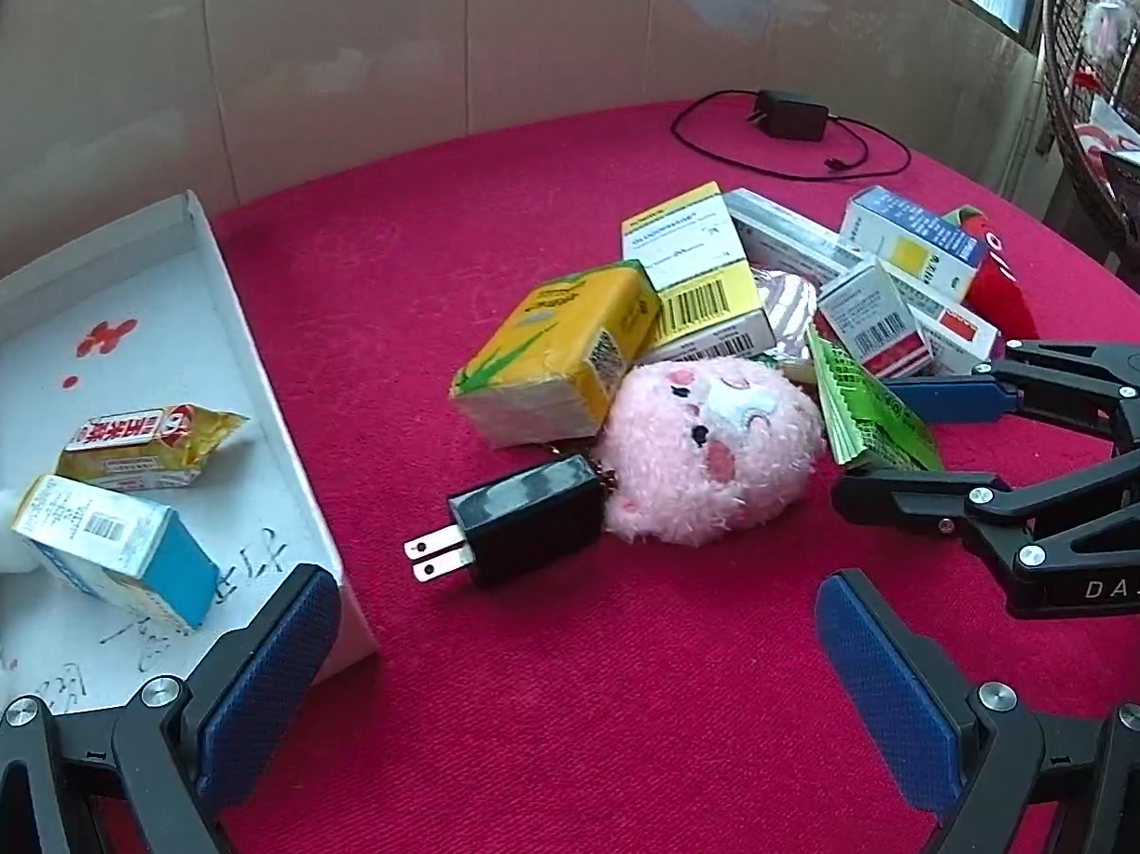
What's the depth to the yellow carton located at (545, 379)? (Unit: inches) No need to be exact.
7
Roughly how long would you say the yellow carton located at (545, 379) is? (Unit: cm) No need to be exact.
9
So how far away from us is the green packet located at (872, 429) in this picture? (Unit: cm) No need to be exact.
16
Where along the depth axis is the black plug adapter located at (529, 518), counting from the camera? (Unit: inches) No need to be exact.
6
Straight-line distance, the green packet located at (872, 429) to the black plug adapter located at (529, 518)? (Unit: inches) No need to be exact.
4
